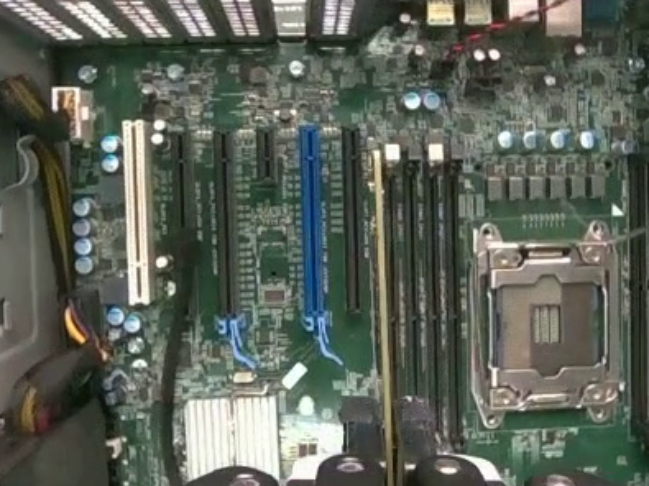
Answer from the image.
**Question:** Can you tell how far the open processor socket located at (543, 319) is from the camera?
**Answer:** 32.3 cm

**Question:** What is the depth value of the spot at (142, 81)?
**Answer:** 31.3 cm

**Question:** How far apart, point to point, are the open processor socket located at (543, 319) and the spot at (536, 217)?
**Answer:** 5.1 cm

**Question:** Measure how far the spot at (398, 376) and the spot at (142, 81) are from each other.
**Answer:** 19.2 cm

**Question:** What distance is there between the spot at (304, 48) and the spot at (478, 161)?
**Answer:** 10.3 cm

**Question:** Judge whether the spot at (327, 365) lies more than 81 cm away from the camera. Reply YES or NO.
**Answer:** NO

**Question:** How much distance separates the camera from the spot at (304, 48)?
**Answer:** 31.5 cm

